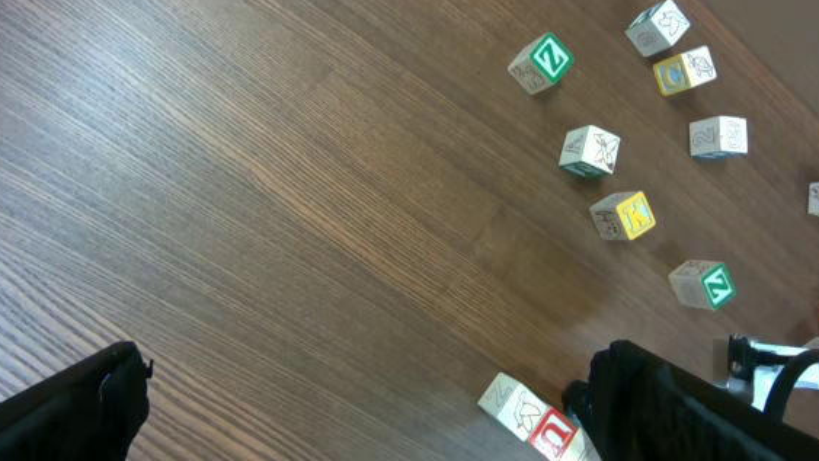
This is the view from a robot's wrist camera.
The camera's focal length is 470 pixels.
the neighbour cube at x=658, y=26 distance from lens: 38.5 centimetres.
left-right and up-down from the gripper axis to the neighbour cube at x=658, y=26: 23.3 centimetres to the right, then 3.1 centimetres up.
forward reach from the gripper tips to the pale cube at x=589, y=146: 26.9 centimetres.
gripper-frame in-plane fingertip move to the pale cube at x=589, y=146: 16.3 centimetres to the right, then 4.8 centimetres down.
